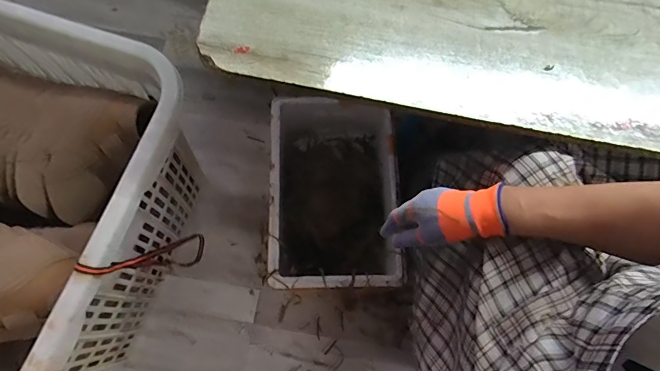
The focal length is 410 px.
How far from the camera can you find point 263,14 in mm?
498

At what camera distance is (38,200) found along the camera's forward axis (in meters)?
0.678

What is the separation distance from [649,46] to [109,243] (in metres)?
0.736

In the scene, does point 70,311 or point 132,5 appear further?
point 132,5

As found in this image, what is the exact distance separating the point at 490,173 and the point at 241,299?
617 millimetres

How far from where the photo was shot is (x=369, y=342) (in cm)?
88.7

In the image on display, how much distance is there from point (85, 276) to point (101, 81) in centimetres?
40.8

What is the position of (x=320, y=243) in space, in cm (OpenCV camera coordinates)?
(-1.9, 12.2, 84.4)

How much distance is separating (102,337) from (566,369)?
67.0cm

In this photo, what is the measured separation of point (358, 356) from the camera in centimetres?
87.9

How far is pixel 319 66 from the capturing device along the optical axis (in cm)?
47.7

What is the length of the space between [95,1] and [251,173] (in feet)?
2.250

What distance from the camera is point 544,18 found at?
52.6cm

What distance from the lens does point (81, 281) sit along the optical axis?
1.678ft

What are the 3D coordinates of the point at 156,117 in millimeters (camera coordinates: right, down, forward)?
(-245, -95, 582)

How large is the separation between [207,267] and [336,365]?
14.04 inches

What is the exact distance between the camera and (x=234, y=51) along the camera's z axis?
0.474 meters

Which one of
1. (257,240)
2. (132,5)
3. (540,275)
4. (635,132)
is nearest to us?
(540,275)

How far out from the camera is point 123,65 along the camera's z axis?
66.3 cm

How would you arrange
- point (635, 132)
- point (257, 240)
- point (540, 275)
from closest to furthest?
point (540, 275) < point (635, 132) < point (257, 240)

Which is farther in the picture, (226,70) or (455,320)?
(455,320)

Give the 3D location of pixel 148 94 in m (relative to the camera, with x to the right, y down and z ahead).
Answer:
(-0.320, -0.160, 0.730)
